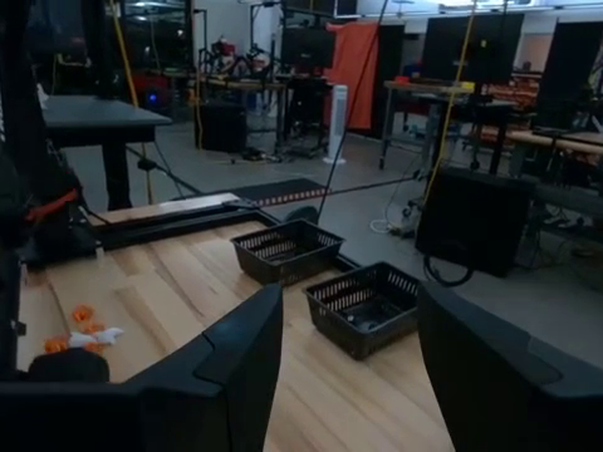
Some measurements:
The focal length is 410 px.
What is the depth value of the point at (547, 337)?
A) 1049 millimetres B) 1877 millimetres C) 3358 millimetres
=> B
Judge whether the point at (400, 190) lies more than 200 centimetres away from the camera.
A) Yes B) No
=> A
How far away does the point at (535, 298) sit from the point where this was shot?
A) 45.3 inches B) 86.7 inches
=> B
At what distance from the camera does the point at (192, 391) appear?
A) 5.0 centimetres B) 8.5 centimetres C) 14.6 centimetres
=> A
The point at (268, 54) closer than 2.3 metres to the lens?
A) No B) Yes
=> A
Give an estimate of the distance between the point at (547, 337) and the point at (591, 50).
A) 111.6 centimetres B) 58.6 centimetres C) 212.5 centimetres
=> C
